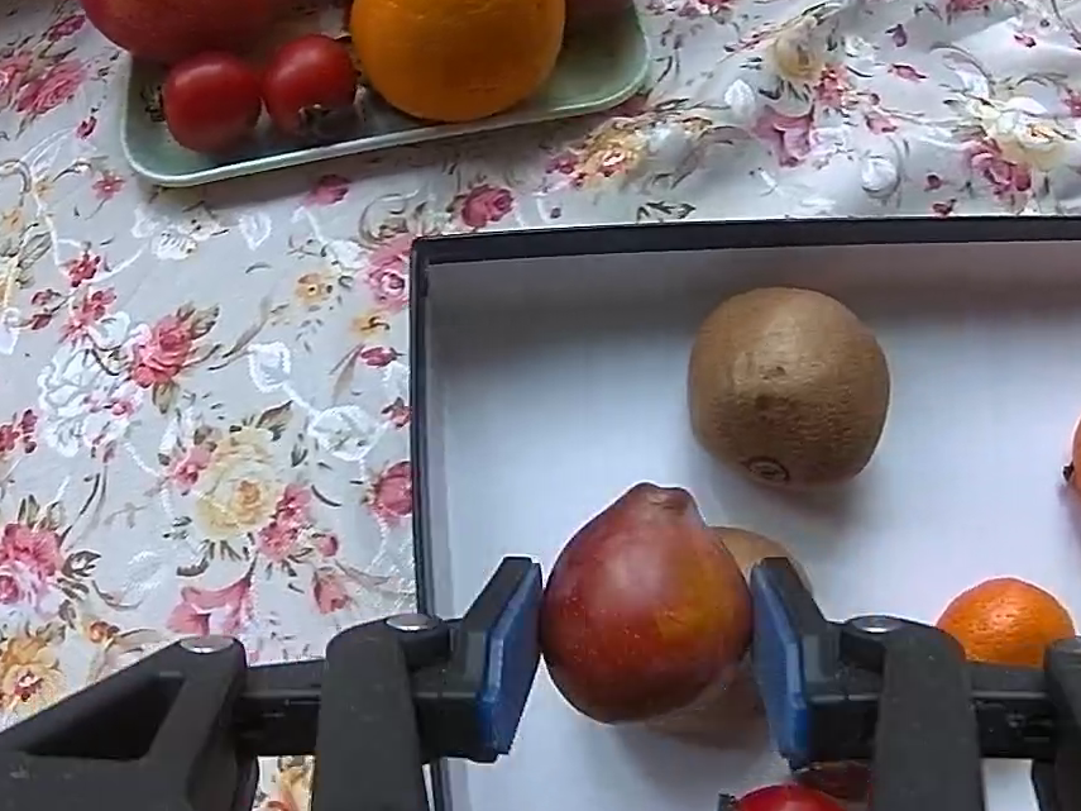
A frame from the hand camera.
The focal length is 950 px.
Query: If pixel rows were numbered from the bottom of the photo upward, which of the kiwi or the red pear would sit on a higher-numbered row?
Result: the kiwi
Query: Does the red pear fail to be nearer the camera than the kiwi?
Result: no
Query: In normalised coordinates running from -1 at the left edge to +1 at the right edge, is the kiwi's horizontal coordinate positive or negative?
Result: positive
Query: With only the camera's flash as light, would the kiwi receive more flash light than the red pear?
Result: no
